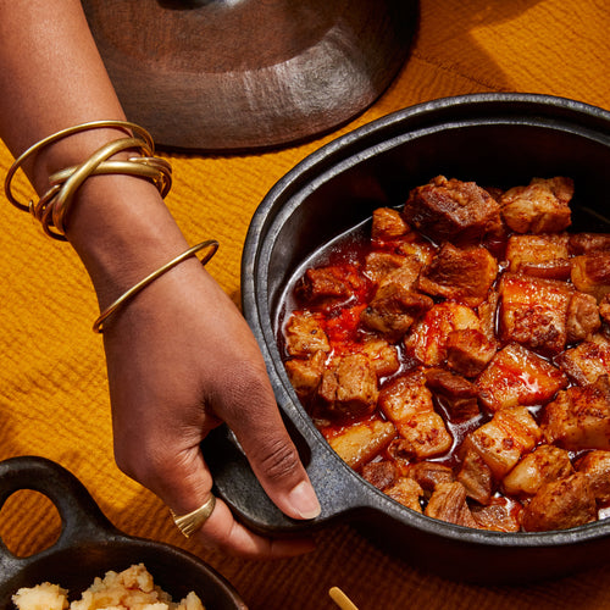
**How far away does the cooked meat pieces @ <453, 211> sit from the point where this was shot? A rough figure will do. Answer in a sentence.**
Relative to the camera, the cooked meat pieces @ <453, 211> sits at a depth of 59 centimeters.

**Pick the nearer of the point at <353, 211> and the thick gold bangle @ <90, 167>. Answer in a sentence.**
Looking at the point at <353, 211> and the thick gold bangle @ <90, 167>, what sits nearer the lens is the thick gold bangle @ <90, 167>.

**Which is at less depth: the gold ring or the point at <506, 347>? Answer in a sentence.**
Of the gold ring and the point at <506, 347>, the lower depth value goes to the gold ring.

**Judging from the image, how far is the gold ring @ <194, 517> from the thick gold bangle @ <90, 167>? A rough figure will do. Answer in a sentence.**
Between the gold ring @ <194, 517> and the thick gold bangle @ <90, 167>, the distance is 15 centimeters.

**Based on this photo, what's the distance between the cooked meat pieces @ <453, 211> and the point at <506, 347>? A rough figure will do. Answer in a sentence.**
A string stretched from the cooked meat pieces @ <453, 211> to the point at <506, 347> would measure 8 centimeters.

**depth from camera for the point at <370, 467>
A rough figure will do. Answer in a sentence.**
The point at <370, 467> is at a depth of 54 centimeters.

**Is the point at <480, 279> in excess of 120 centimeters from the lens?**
no

